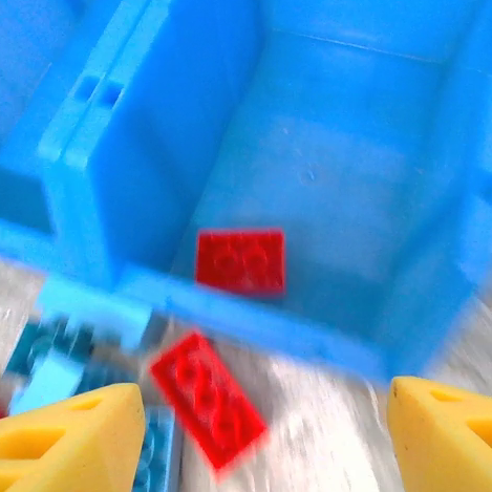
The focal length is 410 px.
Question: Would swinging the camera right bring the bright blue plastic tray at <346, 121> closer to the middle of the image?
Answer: Yes

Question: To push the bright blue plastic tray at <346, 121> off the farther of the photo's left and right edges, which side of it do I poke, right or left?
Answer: Right

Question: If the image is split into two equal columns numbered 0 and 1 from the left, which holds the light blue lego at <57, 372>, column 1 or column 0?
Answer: Column 0

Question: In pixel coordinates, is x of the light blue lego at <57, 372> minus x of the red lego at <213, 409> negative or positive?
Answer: Negative

